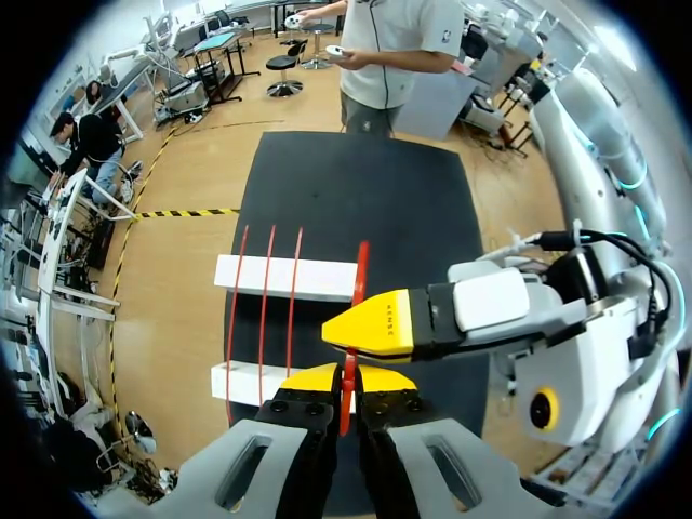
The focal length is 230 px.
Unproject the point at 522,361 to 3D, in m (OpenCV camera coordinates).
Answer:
(0.113, 0.062, 0.110)

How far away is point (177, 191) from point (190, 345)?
3.753 feet

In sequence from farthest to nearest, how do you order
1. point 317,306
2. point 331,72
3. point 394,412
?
1. point 331,72
2. point 317,306
3. point 394,412

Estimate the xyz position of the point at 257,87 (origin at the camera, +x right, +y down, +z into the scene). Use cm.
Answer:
(-98.0, -189.3, 169.8)

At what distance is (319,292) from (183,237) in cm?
140.5

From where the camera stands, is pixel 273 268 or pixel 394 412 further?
pixel 273 268

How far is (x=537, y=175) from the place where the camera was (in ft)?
6.306

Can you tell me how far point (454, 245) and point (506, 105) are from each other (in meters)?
3.239

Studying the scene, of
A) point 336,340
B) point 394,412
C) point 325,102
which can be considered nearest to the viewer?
point 394,412

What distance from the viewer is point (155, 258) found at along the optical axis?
1.184 m

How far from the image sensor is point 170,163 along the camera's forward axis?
4.516ft

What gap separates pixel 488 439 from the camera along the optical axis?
1125 millimetres

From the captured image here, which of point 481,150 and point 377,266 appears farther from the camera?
point 481,150

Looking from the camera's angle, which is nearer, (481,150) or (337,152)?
(337,152)

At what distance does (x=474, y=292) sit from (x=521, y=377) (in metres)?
0.094

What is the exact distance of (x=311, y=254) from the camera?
538 mm

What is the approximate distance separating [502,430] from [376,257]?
1.821 m

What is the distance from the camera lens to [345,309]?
51.5cm

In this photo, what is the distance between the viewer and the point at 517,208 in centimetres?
169.9

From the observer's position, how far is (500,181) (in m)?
1.758

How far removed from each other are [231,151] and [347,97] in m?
1.245

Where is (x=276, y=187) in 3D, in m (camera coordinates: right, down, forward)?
(-0.203, -0.215, 0.571)

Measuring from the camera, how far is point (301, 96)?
169.9 centimetres
